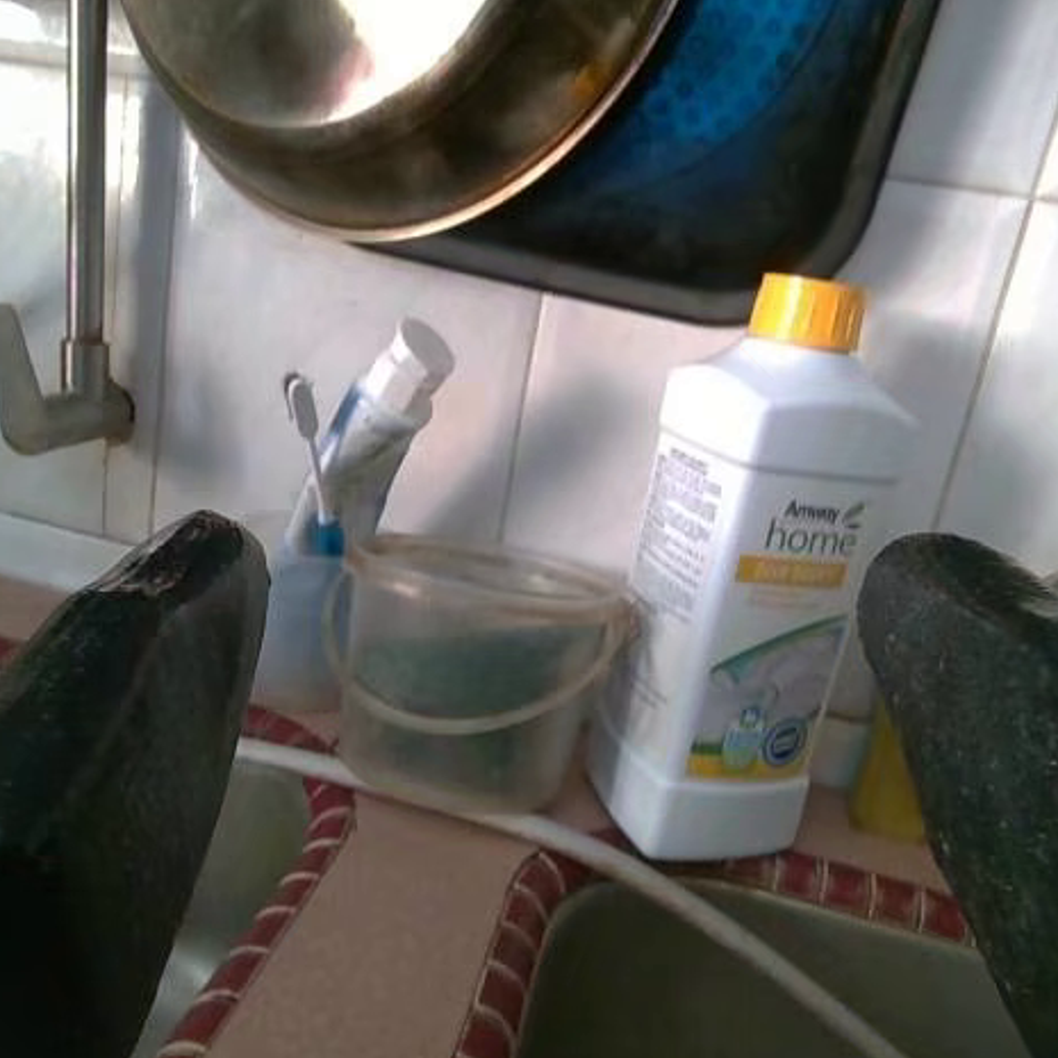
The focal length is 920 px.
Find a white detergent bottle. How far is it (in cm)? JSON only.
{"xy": [758, 594], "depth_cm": 33.4}
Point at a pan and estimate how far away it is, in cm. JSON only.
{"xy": [419, 96], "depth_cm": 33.2}
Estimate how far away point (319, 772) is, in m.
0.38
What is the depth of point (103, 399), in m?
0.46
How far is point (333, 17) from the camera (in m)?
0.34
